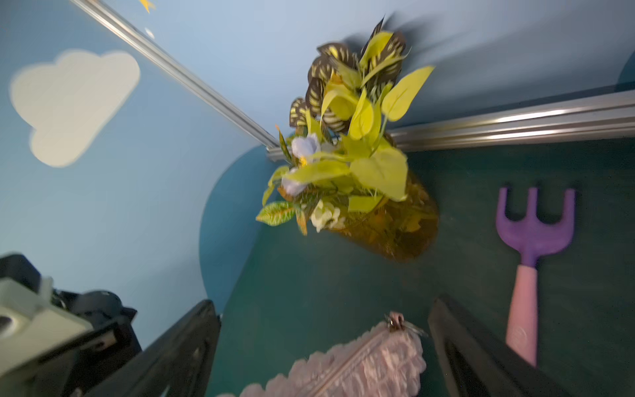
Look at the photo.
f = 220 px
farther item, the point at 564,224 vs the point at 141,302 = The point at 141,302.
the point at 56,144 z-depth = 535 millimetres.
deeper of the point at 70,139 and the point at 136,242 = The point at 136,242.
distance camera to the point at 95,169 = 575 millimetres.
depth at the point at 524,73 = 286 millimetres.
Distance (the point at 56,144, the point at 524,73) = 933 millimetres.
